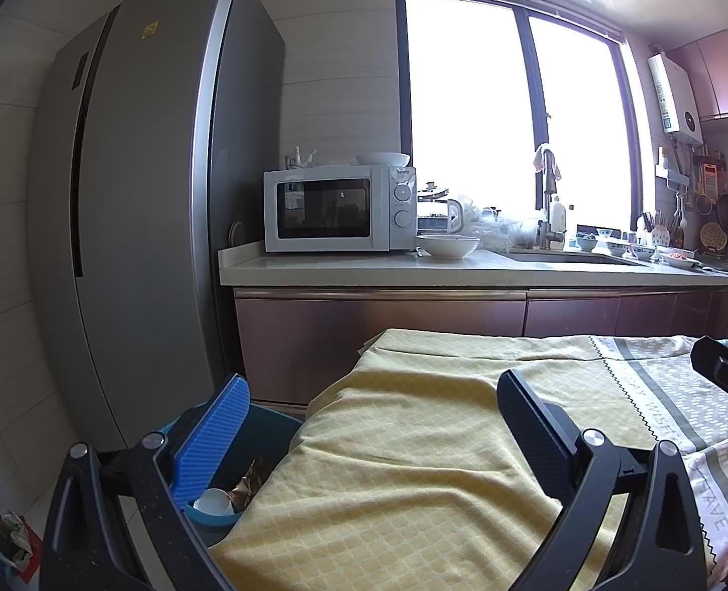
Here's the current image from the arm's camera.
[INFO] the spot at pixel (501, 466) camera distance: 0.21 m.
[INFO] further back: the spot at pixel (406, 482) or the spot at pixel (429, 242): The spot at pixel (429, 242).
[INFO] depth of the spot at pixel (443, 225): 1.15 m.
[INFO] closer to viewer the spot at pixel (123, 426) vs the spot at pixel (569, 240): The spot at pixel (123, 426).
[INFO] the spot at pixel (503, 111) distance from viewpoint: 1.17 m.
